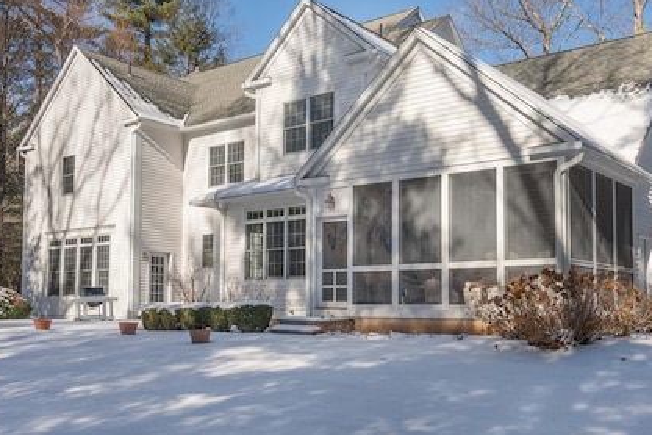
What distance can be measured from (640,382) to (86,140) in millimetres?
19875

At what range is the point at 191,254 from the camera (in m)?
22.6

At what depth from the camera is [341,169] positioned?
1524cm

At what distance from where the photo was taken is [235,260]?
20699 millimetres

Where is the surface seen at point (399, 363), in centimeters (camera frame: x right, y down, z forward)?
(88, 174, 919)

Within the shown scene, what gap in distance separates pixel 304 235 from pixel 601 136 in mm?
7619

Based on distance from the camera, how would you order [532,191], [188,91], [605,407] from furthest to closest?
1. [188,91]
2. [532,191]
3. [605,407]

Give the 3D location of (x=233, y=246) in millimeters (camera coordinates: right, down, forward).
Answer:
(-2456, 762, 20760)

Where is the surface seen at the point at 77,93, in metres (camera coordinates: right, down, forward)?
(-7.78, -3.92, 24.36)

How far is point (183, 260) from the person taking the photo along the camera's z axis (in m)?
22.7

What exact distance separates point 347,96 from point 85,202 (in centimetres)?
949

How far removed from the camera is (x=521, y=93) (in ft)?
42.8

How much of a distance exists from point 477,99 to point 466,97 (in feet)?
0.77

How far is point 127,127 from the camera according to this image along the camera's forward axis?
2235cm

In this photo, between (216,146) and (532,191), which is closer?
(532,191)

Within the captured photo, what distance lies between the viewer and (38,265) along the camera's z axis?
25.0 meters

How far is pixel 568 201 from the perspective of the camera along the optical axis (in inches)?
475

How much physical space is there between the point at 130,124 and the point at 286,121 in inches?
195

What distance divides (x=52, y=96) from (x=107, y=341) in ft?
46.8

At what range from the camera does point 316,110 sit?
1955 cm

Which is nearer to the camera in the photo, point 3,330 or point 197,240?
point 3,330

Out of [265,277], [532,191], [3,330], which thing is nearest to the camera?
[532,191]

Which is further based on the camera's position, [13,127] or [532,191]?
[13,127]
